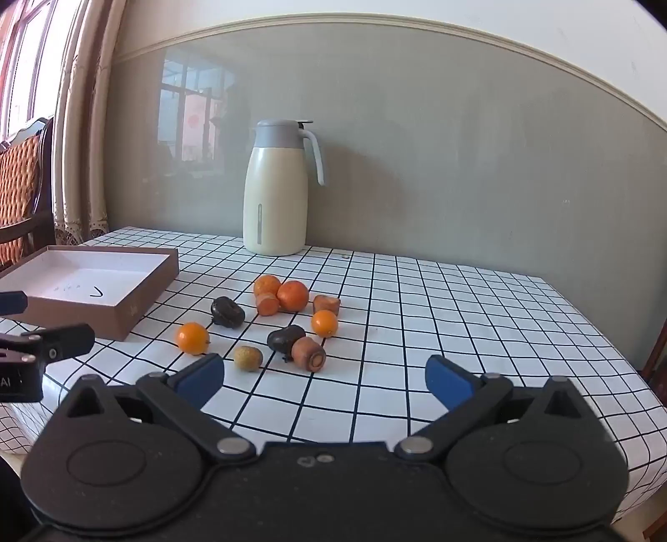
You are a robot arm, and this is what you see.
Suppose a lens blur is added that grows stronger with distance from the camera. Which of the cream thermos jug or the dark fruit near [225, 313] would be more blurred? the cream thermos jug
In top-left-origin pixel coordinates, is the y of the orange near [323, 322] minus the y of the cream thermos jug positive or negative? positive
